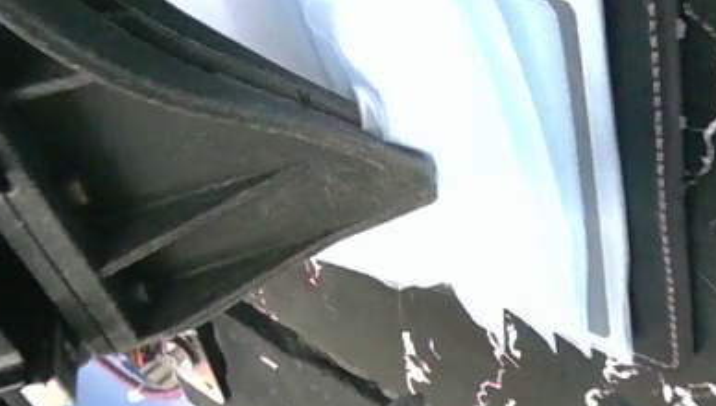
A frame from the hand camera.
**Question:** So how far away from us is the point at [167, 357] in this picture? Use a full sentence.
**Answer:** The distance from the camera to the point at [167, 357] is 48.3 centimetres.

**Question:** What's the depth of the point at [120, 26] in this frame? Use a full sentence.
**Answer:** The point at [120, 26] has a depth from the camera of 17.2 centimetres.

**Question:** Find the distance between the point at [174, 301] and the camera. Use a full sentence.
**Answer:** Measured from the camera, the point at [174, 301] is 18.9 centimetres away.

**Question:** How far would I have to move to get from the point at [120, 26] to the point at [248, 17] in a straight line? Use a full sentence.
**Answer:** A string stretched from the point at [120, 26] to the point at [248, 17] would measure 5.0 centimetres.

**Question:** How far does the camera sit from the point at [366, 207]? Use a full sentence.
**Answer:** Judging by eye, the point at [366, 207] is 19.6 centimetres from the camera.

**Question:** Estimate the extra distance from the camera to the point at [248, 17] compared with the point at [71, 59]. Use a full sentence.
**Answer:** The depth offset of the point at [248, 17] relative to the point at [71, 59] is 6.9 centimetres.

